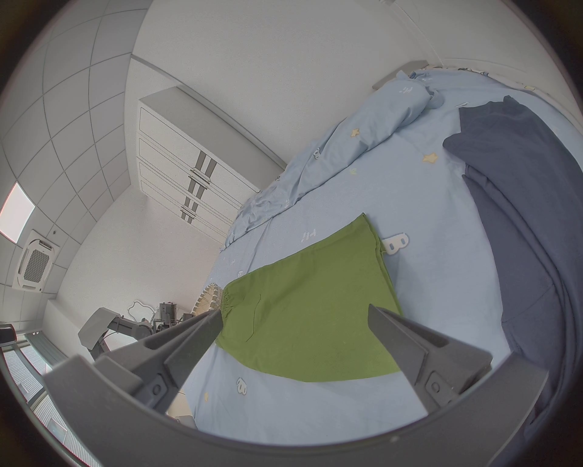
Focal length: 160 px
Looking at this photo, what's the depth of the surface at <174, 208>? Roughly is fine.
It's roughly 202 cm from the lens.
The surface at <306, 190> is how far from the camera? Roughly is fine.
58 cm.
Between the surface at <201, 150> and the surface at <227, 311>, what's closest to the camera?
The surface at <227, 311> is closer to the camera.
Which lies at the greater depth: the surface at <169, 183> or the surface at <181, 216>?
The surface at <181, 216>, it's more distant.
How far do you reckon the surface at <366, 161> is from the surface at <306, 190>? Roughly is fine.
About 24 cm.
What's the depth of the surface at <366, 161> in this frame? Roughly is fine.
40 cm from the camera.
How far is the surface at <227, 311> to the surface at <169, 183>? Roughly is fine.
Looks like 193 cm.
